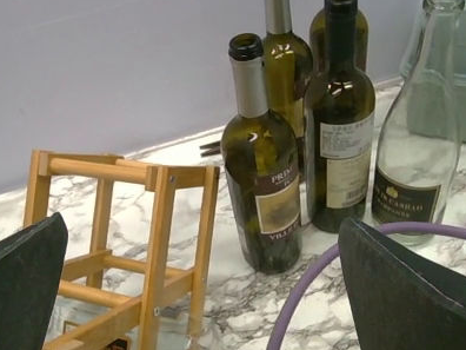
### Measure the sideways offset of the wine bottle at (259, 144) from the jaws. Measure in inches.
About 1.6 inches to the right.

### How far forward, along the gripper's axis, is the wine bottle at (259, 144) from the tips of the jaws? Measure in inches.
Around 8.2 inches forward.

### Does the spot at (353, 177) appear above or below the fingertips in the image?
The spot at (353, 177) appears above the fingertips in the image.

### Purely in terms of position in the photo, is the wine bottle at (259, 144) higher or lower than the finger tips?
In the photo, the wine bottle at (259, 144) appears higher than the finger tips.

